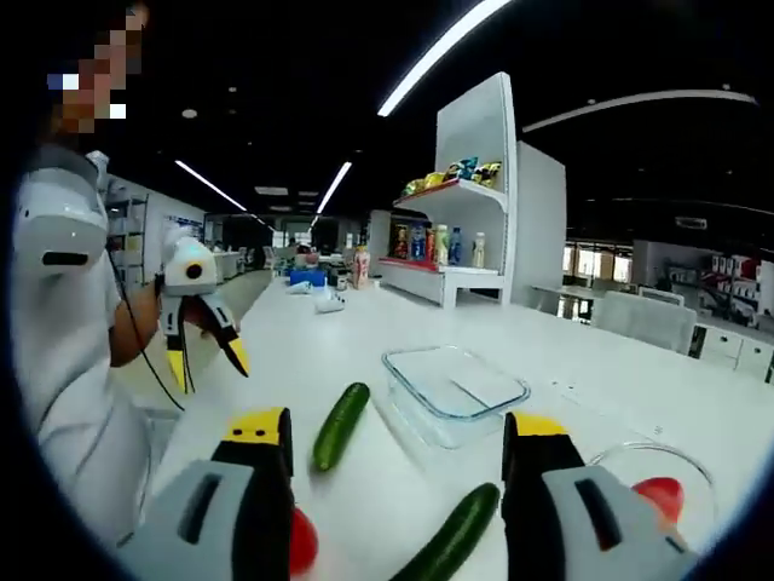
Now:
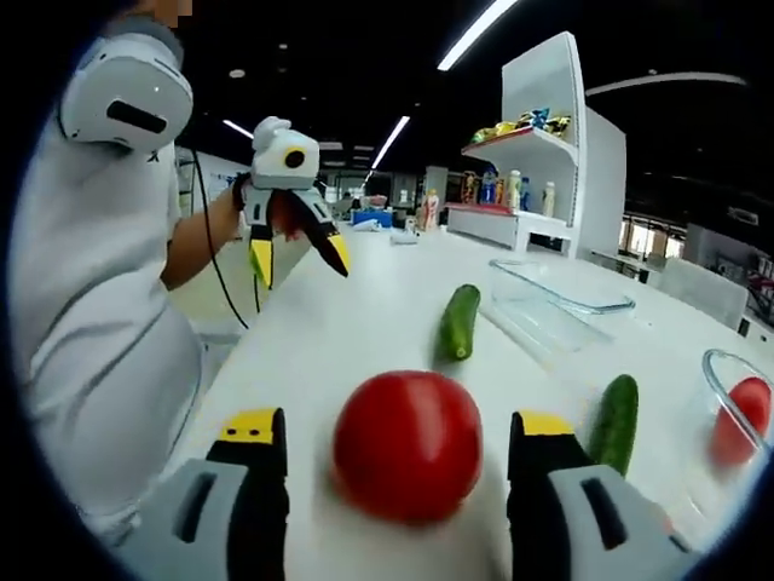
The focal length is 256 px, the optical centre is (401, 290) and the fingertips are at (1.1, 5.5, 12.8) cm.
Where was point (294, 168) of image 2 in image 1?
[195, 279]
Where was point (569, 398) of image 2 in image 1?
[428, 505]
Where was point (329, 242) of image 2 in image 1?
[230, 347]
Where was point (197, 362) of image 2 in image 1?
[146, 441]
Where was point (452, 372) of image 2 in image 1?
[326, 476]
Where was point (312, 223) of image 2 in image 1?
[217, 327]
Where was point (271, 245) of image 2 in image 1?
[183, 353]
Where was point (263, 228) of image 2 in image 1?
[175, 338]
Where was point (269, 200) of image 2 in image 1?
[179, 307]
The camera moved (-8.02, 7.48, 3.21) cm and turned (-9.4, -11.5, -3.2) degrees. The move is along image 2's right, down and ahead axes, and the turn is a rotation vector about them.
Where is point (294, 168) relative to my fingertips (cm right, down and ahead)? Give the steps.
Same point in image 1: (195, 279)
Lens distortion: too large to triangulate
Estimated depth ~ 25.2 cm
Right of the camera ~ -12.4 cm
Down from the camera ~ -14.0 cm
From the fingertips = (right, down, depth) - fingertips = (-12.4, -14.0, 25.2) - (1.1, 5.5, 12.8) = (-13.5, -19.5, 12.4) cm
Would the fingertips close on that exact spot? no
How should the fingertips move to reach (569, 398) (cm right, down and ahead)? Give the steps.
Same point in image 1: (428, 505)
Lens distortion: too large to triangulate
Estimated depth ~ 15.8 cm
Right of the camera ~ 13.3 cm
Down from the camera ~ 8.6 cm
From the fingertips = (right, down, depth) - fingertips = (13.3, 8.6, 15.8) - (1.1, 5.5, 12.8) = (12.2, 3.1, 3.0) cm
Would the fingertips close on that exact spot? no
